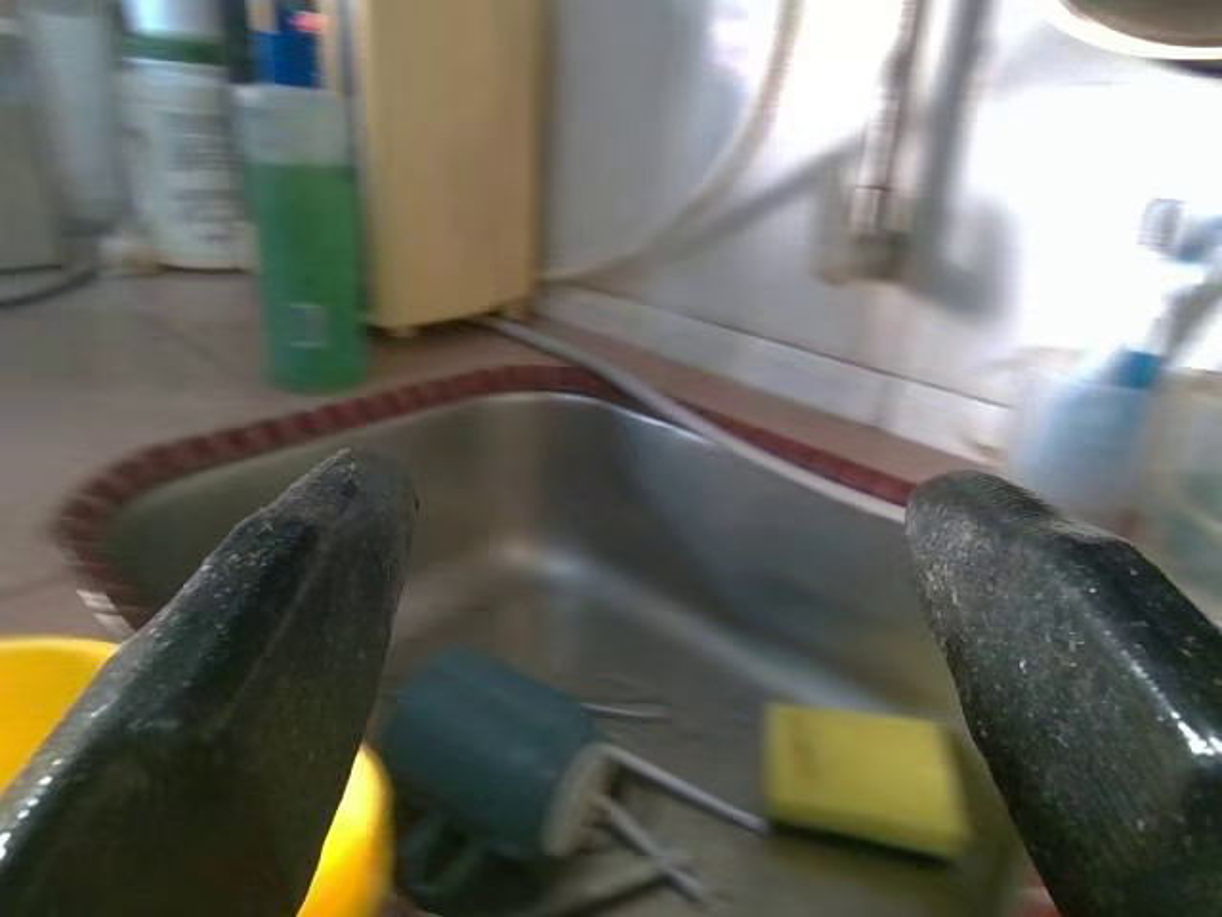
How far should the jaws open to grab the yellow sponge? Somewhere near 2.7 in.
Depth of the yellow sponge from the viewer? It's about 15.2 in away.
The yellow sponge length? I'd put the yellow sponge at 3.9 in.
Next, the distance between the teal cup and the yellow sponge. Estimated: 7.8 in.
